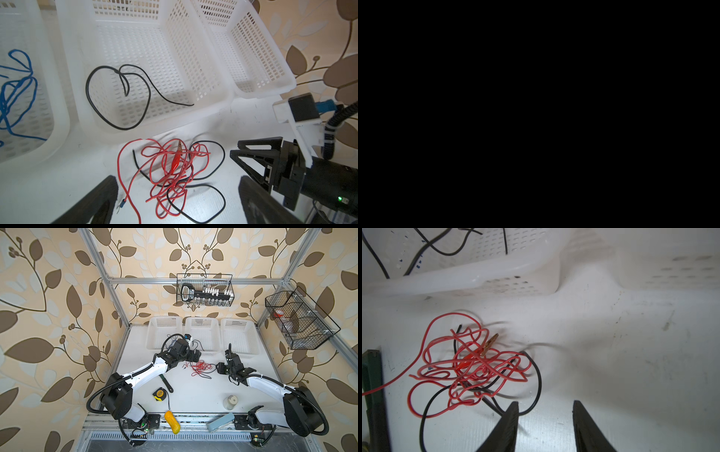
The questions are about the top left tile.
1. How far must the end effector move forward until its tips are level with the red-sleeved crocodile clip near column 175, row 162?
11 cm
